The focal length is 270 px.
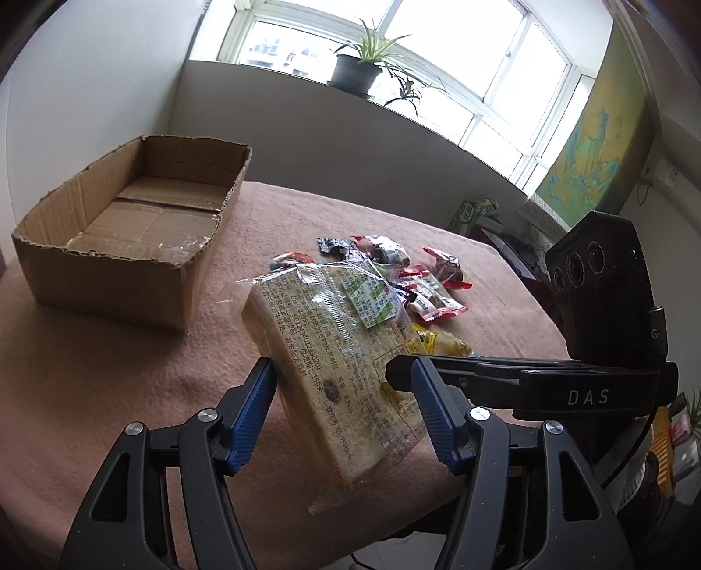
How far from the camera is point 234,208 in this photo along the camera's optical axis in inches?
11.43

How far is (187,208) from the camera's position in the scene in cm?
25.2

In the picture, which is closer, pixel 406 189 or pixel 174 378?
pixel 174 378

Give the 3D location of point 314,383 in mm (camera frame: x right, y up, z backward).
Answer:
(-12, -36, -100)

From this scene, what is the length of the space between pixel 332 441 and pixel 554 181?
5.104 ft

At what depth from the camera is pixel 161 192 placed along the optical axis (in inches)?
9.96

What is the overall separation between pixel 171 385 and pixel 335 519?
0.397 ft

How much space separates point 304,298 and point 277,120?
734 millimetres

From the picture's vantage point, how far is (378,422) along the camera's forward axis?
0.356ft

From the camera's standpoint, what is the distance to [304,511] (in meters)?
0.106

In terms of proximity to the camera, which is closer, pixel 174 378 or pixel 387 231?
pixel 174 378

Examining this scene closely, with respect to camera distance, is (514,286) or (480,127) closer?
(514,286)

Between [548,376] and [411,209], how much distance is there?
3.251 ft

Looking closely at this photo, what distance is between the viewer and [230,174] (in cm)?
30.7

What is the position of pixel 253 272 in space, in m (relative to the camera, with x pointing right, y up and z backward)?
(-0.081, 0.016, -0.229)

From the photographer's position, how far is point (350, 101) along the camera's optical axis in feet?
2.123

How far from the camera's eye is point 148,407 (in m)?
0.111
